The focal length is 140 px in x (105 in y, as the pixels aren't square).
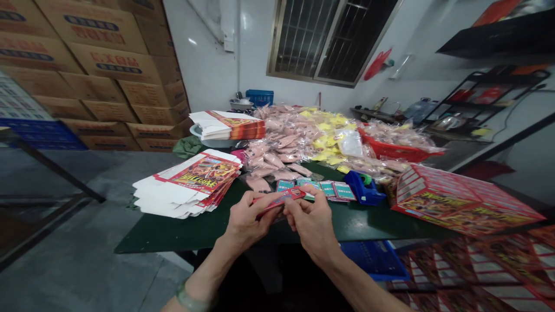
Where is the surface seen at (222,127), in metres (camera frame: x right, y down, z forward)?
(-0.194, -0.148, 0.525)

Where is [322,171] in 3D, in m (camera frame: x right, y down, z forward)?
(0.220, 0.091, 0.620)

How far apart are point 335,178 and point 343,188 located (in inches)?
4.52

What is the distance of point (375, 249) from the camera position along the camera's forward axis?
836mm

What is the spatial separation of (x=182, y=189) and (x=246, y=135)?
359 millimetres

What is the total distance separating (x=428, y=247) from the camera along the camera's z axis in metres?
0.630

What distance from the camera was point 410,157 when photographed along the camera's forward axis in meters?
0.700

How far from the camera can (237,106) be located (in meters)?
1.261

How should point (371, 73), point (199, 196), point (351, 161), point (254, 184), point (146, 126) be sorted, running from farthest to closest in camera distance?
point (371, 73) → point (146, 126) → point (351, 161) → point (254, 184) → point (199, 196)

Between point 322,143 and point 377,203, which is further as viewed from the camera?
point 322,143

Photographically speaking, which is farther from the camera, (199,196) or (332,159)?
(332,159)

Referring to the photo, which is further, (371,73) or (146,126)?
(371,73)

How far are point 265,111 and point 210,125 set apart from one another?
0.558 metres

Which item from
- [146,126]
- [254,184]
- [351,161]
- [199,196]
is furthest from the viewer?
[146,126]

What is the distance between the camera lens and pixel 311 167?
63.5cm

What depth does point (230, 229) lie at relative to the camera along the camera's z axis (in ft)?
0.675

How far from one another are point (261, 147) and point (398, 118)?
2.212m

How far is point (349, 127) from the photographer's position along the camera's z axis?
0.824m

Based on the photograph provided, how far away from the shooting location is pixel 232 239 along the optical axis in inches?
7.89

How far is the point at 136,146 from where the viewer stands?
6.051ft

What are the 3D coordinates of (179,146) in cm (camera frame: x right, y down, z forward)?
(-96.9, -14.5, 142.2)

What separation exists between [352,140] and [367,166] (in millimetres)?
182

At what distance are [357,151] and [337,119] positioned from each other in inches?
16.41
